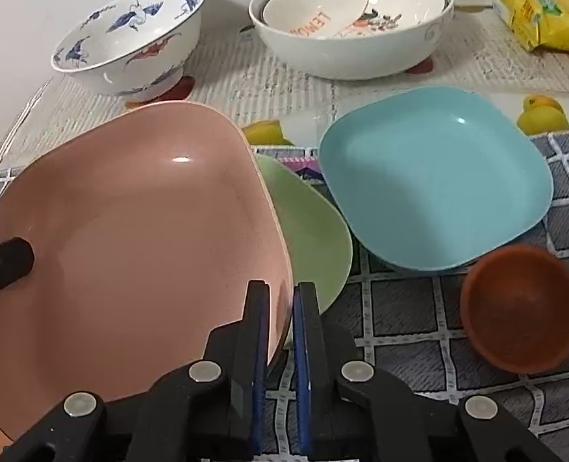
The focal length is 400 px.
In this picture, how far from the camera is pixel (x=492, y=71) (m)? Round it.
0.32
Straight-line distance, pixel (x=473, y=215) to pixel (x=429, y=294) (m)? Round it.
0.06
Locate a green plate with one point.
(x=315, y=237)
